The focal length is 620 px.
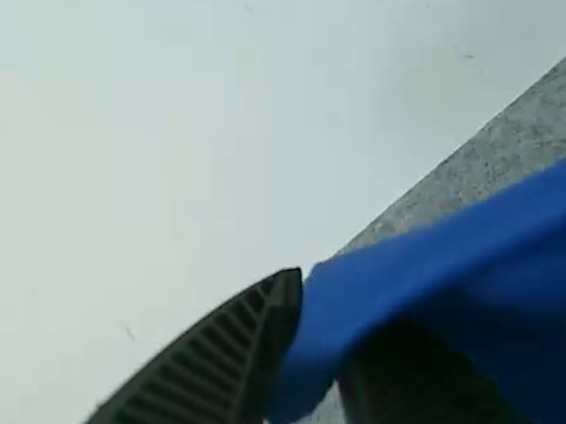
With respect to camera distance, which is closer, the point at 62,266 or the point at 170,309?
the point at 62,266

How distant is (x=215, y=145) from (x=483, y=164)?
0.423ft

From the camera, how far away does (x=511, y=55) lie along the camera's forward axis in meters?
0.28

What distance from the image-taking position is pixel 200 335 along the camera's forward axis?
0.360ft

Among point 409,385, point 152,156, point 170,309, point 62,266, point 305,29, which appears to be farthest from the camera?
point 170,309

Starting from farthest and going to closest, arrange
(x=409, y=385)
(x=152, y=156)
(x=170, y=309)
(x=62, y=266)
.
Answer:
(x=170, y=309) > (x=62, y=266) > (x=152, y=156) > (x=409, y=385)

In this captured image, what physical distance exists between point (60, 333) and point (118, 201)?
0.307 feet

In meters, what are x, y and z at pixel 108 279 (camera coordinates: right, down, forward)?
(-0.088, 0.034, 0.329)

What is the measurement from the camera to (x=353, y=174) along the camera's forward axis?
1.027 ft

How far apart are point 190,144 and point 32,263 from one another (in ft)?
0.32

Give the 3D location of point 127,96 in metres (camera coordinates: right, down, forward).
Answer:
(-0.064, -0.048, 0.262)

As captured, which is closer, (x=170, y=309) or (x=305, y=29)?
(x=305, y=29)

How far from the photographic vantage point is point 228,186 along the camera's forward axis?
0.31 m

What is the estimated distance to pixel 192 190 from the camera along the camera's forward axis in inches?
11.92

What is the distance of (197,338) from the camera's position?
0.358ft

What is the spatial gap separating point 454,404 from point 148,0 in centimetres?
20.0

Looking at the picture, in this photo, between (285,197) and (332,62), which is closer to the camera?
(332,62)

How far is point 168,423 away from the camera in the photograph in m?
0.09

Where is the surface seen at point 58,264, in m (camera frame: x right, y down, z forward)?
(-0.108, 0.025, 0.315)

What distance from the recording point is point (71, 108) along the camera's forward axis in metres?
0.26

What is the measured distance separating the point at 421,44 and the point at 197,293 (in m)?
0.18

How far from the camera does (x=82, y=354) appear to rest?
1.183ft

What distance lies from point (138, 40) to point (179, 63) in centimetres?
1.8
